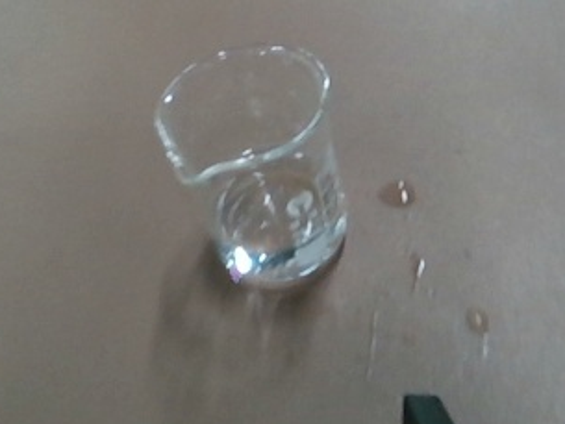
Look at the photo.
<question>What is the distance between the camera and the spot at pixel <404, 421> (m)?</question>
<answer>0.149m</answer>
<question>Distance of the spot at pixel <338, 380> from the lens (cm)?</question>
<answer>20.2cm</answer>
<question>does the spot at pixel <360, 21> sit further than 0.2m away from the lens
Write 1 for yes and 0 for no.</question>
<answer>1</answer>
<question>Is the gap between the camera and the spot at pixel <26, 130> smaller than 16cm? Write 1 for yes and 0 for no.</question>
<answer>0</answer>
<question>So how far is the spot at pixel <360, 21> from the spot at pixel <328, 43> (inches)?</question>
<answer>0.7in</answer>
